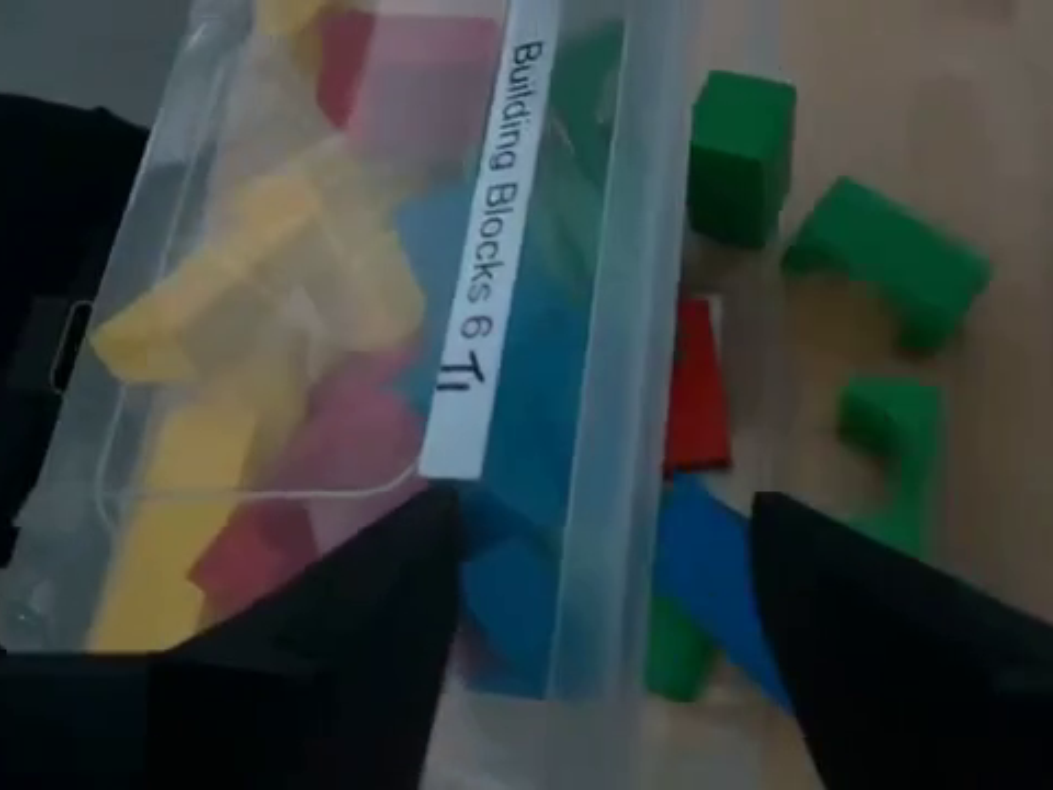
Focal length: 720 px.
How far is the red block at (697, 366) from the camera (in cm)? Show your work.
True size ~ 6.0 cm
Edge pixels: (697, 299), (697, 468)
Size in the image = 468 - 299 = 169 px
Distance from the camera = focal length * true size / size in the image = 720 * 6.0 / 169 = 25.6 cm
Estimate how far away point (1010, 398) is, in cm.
24.7
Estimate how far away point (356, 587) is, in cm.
7.3
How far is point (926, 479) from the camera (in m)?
0.234
